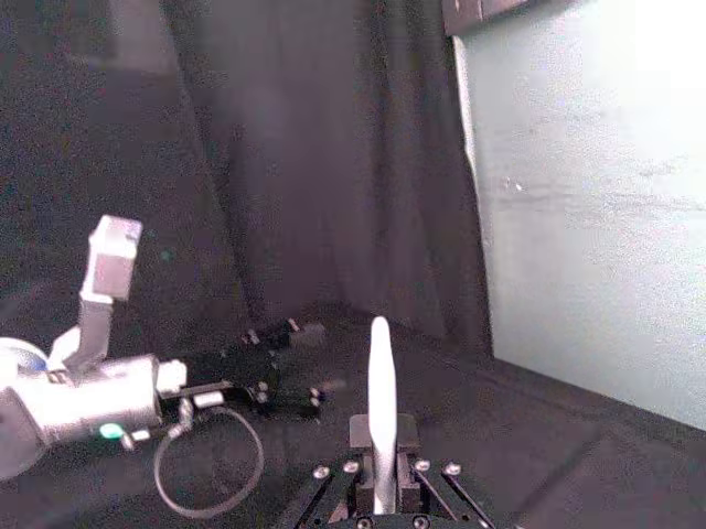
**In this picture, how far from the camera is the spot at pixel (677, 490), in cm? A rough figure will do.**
The depth is 33 cm.

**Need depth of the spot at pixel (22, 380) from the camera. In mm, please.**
Close to 323 mm.

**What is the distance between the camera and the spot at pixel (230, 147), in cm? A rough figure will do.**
The camera is 79 cm from the spot at pixel (230, 147).

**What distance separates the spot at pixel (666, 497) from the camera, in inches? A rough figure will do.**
Somewhere near 13 in.

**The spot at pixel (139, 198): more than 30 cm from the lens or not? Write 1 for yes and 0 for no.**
1

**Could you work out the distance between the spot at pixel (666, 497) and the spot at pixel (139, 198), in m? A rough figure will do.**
The distance is about 0.78 m.

